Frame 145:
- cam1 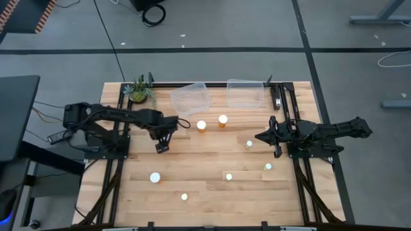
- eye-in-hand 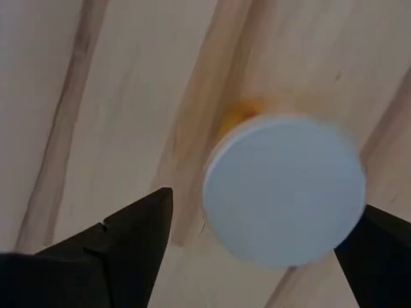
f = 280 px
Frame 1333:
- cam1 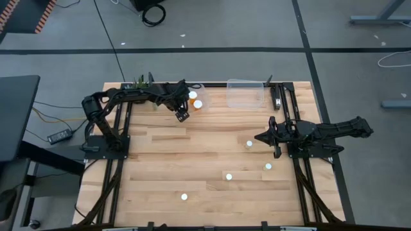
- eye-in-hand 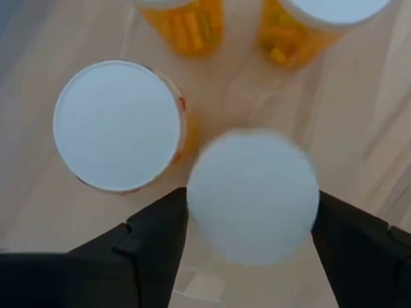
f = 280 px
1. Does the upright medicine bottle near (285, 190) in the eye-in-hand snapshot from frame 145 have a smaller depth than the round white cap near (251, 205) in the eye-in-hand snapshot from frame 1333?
Yes.
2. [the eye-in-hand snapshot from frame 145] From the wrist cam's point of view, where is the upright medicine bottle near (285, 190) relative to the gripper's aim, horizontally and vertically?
0.6 cm right, 2.0 cm up.
